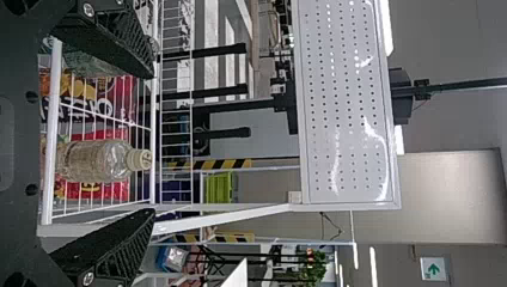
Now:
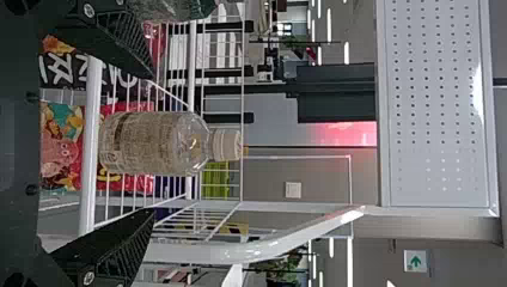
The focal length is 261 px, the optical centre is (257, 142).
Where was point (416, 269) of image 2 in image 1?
[435, 278]
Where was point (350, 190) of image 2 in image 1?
hidden
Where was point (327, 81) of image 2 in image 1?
hidden
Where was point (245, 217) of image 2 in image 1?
[251, 227]
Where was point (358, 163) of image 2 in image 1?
hidden
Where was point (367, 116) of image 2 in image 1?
hidden
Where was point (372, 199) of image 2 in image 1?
hidden
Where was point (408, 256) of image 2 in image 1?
[425, 264]
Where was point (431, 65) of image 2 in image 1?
[339, 84]
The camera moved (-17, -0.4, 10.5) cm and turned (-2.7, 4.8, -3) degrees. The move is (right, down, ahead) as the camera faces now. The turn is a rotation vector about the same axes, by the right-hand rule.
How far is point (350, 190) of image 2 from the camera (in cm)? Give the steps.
In image 1: hidden, so can't triangulate
Depth by eye ≈ 200.3 cm
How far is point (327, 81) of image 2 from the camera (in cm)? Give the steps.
In image 1: hidden, so can't triangulate
Depth by eye ≈ 142.2 cm
